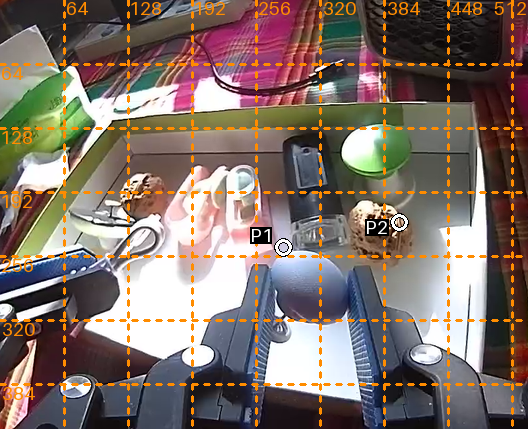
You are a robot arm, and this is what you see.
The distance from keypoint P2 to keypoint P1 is six centimetres.
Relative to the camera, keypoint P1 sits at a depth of twenty centimetres.
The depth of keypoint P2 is sixteen centimetres.
